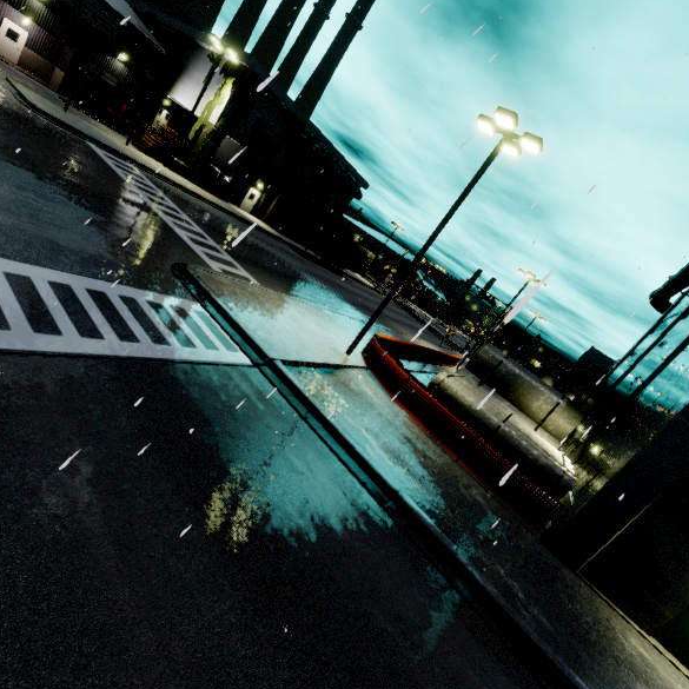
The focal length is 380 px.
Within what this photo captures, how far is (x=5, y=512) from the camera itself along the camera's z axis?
3612 mm

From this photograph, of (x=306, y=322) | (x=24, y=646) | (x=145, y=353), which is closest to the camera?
(x=24, y=646)

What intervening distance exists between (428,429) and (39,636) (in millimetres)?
11728

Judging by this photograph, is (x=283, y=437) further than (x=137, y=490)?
Yes

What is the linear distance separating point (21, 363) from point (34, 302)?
1850 millimetres

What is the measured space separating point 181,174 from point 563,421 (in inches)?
1265

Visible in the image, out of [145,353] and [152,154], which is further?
[152,154]

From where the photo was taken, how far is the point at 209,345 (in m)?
9.15

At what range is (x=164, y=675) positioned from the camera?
11.1 ft

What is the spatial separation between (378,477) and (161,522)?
4.89 meters

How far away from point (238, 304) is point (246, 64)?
84.7 feet

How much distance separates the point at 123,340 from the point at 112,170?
53.5 feet

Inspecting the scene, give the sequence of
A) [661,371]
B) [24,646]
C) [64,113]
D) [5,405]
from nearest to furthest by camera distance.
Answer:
[24,646] < [5,405] < [661,371] < [64,113]

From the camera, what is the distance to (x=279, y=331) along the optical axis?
41.0 ft

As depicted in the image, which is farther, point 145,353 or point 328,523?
point 145,353

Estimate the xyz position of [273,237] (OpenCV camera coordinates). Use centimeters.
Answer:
(-686, -1037, 3594)

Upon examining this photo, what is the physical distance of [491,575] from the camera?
8.77m

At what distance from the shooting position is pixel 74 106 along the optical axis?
27425mm

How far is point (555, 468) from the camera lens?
1276 cm

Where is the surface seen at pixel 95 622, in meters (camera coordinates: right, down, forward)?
(-2.23, 2.49, 3.37)

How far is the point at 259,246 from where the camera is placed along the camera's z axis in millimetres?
26523

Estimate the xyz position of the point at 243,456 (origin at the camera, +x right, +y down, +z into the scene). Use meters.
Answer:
(-1.76, 1.93, 6.51)

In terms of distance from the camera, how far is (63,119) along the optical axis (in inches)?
803
